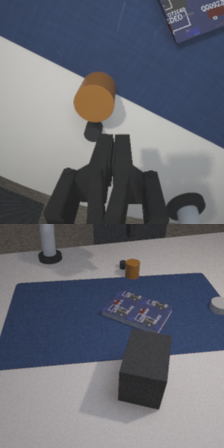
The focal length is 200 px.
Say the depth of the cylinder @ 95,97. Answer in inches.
9.4 inches.

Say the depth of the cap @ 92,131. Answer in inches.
11.7 inches.

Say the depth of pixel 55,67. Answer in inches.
11.0 inches.

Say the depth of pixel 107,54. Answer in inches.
10.4 inches.

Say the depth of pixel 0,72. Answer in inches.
11.3 inches.

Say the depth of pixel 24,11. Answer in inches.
9.5 inches.

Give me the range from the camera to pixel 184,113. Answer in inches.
11.9 inches.

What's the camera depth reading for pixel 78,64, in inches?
10.8 inches.

